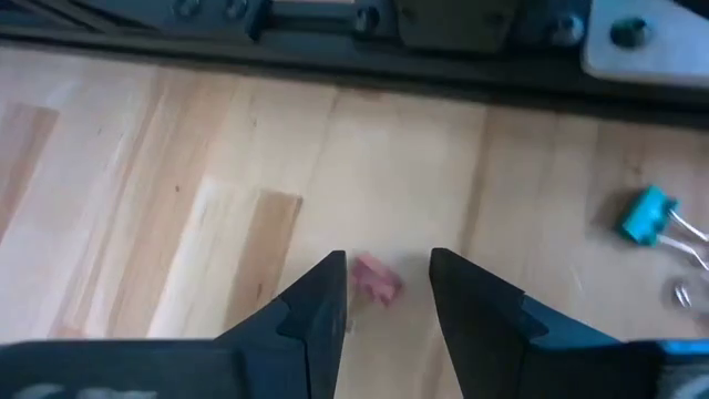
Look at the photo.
Q: The spot at pixel (168, 286) and the spot at pixel (95, 82): how much farther off is the second one (cm)? No need to be exact. Answer in a sentence.
A: My estimate is 3 cm.
Q: how much deeper in the frame is the spot at pixel (259, 69) than the spot at pixel (459, 172)
Answer in cm. No need to be exact. Tell me briefly.
A: 2 cm.
Q: Which has the larger distance to the camera, the spot at pixel (84, 153) or the spot at pixel (346, 185)? Tell me briefly.
A: The spot at pixel (84, 153), I'd say.
Q: Say the depth of the spot at pixel (129, 205). Answer in cm. No need to be exact. Tell me briefly.
A: Close to 15 cm.
Q: Report the point-to-point distance between the spot at pixel (168, 286) and the spot at pixel (346, 185). Answer in cm. No need to be exact. Tell me briefly.
A: Around 8 cm, point to point.
Q: distance the spot at pixel (95, 82) and the spot at pixel (129, 205)
Answer in cm. No need to be exact. Answer in a sentence.
A: I get 7 cm.
